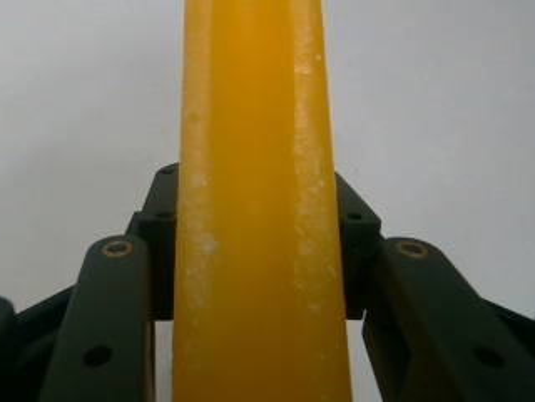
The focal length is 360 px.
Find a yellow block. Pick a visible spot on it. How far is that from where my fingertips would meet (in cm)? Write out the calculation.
Where the fingertips would meet: pixel (236, 185), depth ~ 10.8 cm
Yellow block: pixel (261, 352), depth ~ 6.6 cm
Ahead = object depth - fingertip depth = 6.6 - 10.8 = -4.2 cm
Right of the fingertips ~ 0.3 cm
Down from the fingertips ~ 3.2 cm
Straight-line distance = sqrt(ahead**2 + right**2 + down**2) = sqrt((-4.2)**2 + 0.3**2 + 3.2**2) = 5.3 cm
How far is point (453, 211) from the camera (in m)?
0.202
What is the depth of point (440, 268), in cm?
7.0
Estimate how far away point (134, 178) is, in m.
0.187
